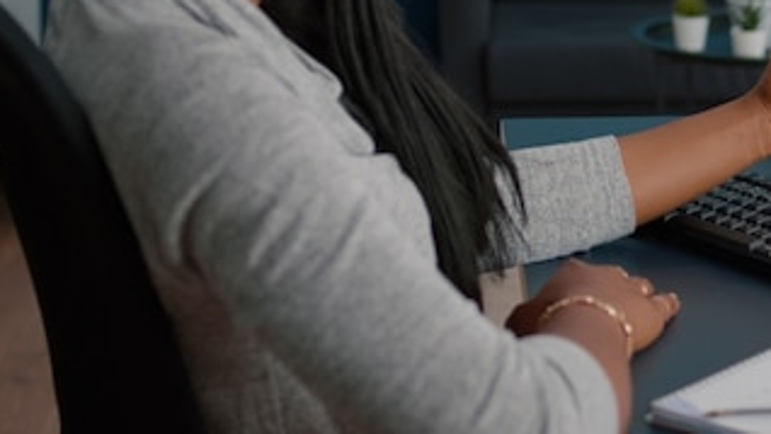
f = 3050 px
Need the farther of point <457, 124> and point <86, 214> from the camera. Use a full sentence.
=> Between point <457, 124> and point <86, 214>, the object deeper in the scene is point <457, 124>.
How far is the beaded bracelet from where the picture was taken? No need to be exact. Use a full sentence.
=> The distance between the camera and the beaded bracelet comes out to 7 ft.
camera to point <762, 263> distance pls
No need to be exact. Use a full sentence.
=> The image puts point <762, 263> at a depth of 7 ft.
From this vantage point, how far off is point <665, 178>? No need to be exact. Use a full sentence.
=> In camera coordinates, point <665, 178> has a depth of 7 ft.
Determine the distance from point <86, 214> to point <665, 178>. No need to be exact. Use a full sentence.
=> Point <86, 214> and point <665, 178> sit about 2 ft from each other.
